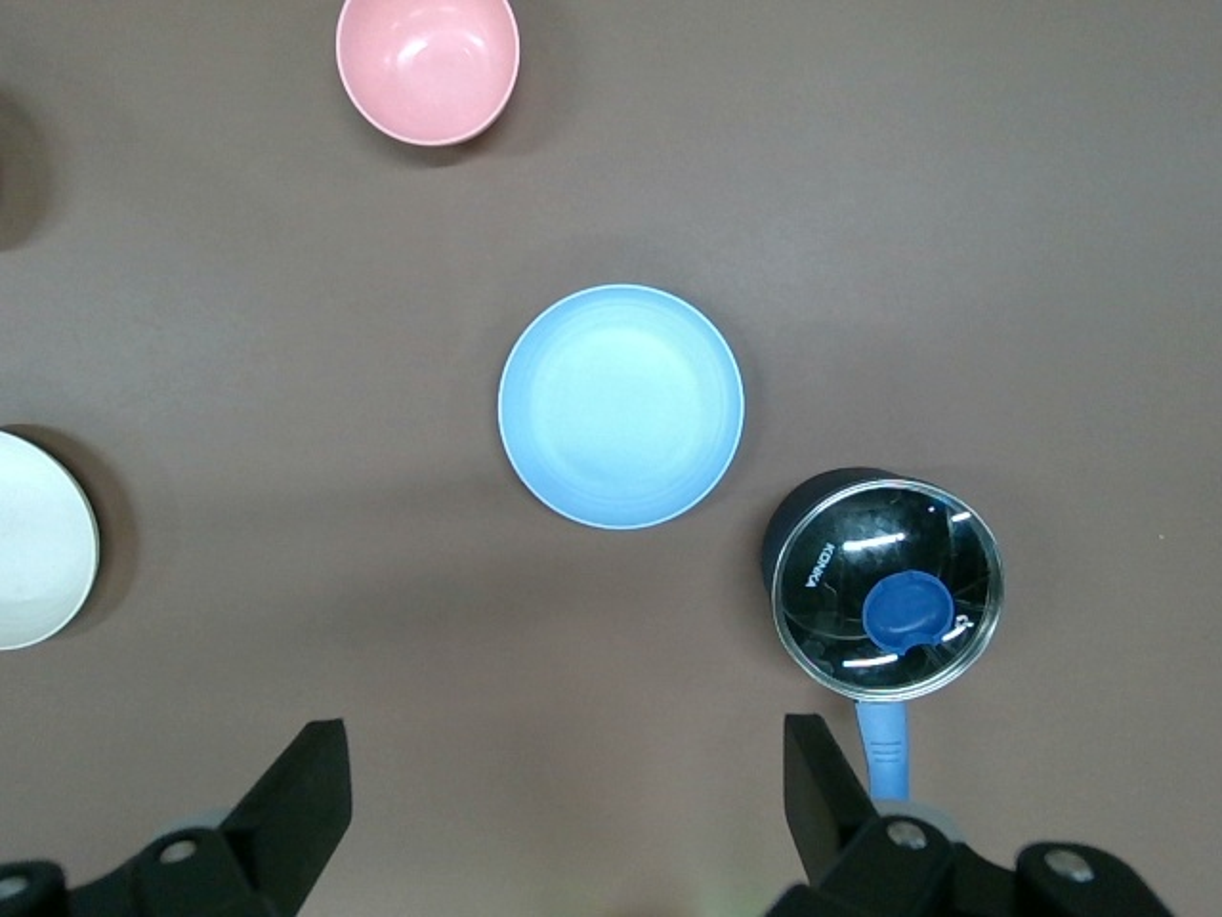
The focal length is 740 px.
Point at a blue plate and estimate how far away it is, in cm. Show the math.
Pixel: (623, 405)
Opposite edges: (497, 407), (743, 407)
Size in the image = 743 - 497 = 246 px
Physical size ≈ 20.3 cm
Depth = focal length · physical size / size in the image = 740 · 20.3 / 246 = 61.1 cm
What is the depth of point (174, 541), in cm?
66.2
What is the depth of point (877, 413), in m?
0.620
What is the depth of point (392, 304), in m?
0.624
